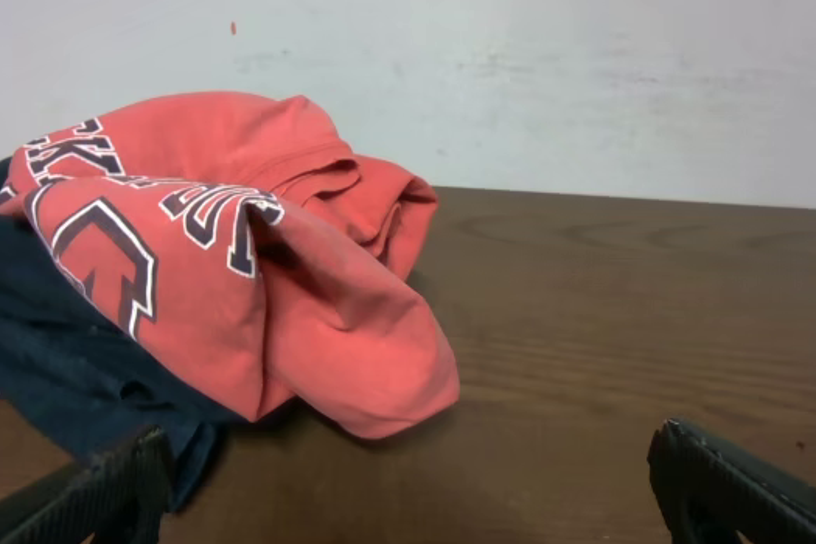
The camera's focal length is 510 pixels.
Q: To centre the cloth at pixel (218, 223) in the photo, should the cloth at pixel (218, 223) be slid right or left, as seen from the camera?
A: right
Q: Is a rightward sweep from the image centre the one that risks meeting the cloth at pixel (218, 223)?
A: no
